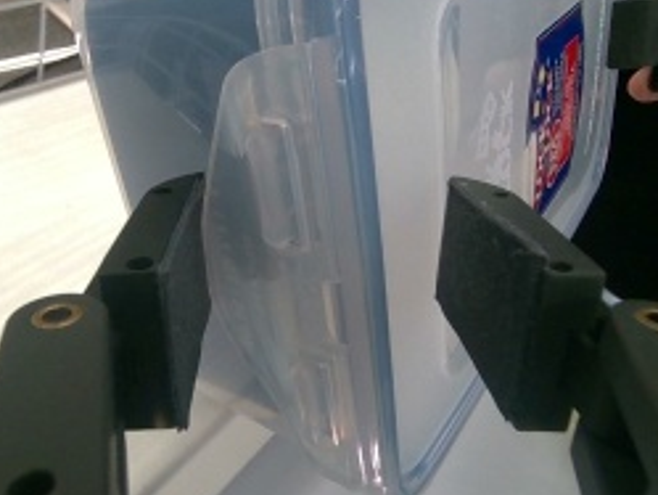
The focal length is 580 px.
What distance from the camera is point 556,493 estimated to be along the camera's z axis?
1.460ft

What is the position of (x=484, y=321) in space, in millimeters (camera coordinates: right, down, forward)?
(27, 13, 102)

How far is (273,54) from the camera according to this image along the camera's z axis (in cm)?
10.1

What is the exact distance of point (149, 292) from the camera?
8.1 centimetres

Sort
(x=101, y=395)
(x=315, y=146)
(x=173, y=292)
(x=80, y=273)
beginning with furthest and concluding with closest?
(x=80, y=273), (x=315, y=146), (x=173, y=292), (x=101, y=395)

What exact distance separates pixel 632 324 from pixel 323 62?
61 mm

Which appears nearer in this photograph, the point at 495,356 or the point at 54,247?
the point at 495,356

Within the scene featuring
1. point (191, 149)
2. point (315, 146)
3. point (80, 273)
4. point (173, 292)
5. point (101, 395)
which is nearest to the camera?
point (101, 395)

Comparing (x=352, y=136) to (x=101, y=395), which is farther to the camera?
(x=352, y=136)

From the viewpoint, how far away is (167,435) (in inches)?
13.46

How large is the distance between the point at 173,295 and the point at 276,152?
3.9cm

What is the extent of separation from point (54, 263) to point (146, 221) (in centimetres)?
33.5

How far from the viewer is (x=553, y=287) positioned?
0.084 m

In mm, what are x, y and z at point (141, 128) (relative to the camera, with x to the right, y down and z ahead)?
(-52, -33, 154)

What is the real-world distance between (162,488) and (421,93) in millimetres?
280

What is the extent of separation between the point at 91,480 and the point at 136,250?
0.138ft

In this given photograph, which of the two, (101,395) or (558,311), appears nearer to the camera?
(101,395)

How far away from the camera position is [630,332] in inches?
2.92

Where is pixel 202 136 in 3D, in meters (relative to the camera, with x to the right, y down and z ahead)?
(-0.031, -0.027, 0.137)

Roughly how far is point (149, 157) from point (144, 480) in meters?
0.233

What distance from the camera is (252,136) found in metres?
0.113

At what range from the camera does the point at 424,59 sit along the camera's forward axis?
0.427 feet

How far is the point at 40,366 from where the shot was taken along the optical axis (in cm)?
6.5
